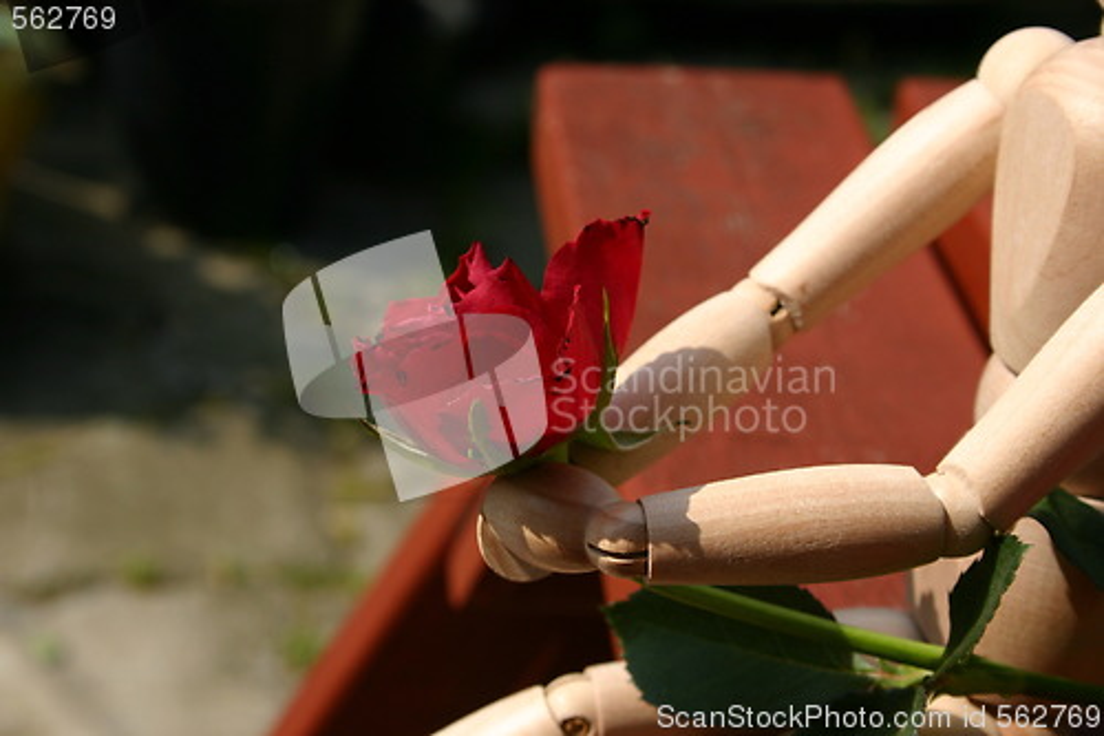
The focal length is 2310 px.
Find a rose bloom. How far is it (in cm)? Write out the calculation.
Location: (500, 337)
Endpoints: (391, 414), (641, 259)
Span in pixels = sqrt((641 - 391)^2 + (414 - 259)^2) = 294 px
True span ≈ 4.7 cm
Depth = focal length * true span / span in pixels = 2310 * 4.7 / 294 = 36.9 cm
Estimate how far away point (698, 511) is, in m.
0.374
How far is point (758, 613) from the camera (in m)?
0.408
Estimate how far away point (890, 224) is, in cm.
43.4
